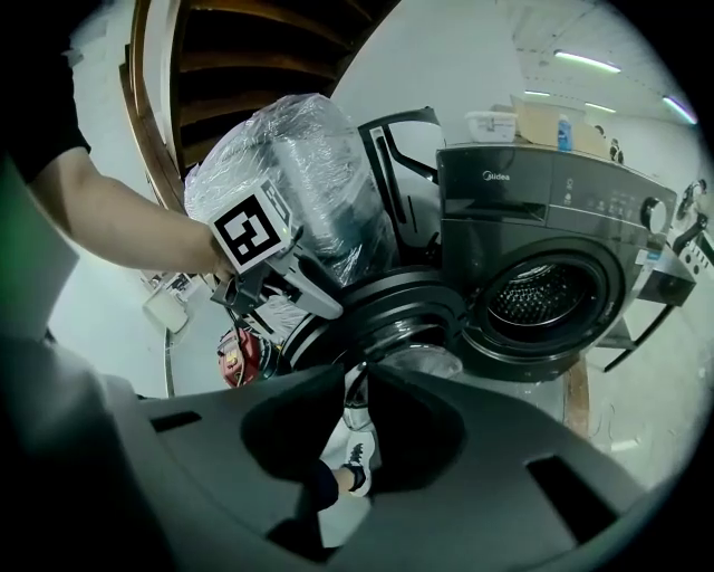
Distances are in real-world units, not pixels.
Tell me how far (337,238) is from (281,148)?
0.237 m

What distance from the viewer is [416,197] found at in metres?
0.888

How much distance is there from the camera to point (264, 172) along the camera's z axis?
0.284m

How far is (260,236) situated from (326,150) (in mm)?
336

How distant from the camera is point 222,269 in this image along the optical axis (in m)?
0.186

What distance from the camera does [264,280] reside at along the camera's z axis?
7.15 inches

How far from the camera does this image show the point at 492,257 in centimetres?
30.0

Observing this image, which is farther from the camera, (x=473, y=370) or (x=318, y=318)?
(x=473, y=370)

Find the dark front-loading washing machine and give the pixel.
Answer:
(536, 222)

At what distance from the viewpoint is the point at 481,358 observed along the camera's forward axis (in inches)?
20.95

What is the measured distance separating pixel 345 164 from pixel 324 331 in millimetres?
412

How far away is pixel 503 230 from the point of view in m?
0.252

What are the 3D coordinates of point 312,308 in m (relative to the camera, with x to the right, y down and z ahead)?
(-0.055, 0.031, 0.205)

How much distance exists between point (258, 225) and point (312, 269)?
12.2 centimetres

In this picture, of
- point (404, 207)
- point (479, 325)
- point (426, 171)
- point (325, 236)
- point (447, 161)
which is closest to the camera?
point (447, 161)

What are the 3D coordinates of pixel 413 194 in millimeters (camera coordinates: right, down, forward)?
(329, -518, 886)

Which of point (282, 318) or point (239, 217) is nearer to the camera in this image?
point (239, 217)

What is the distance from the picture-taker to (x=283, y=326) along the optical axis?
2.135 feet
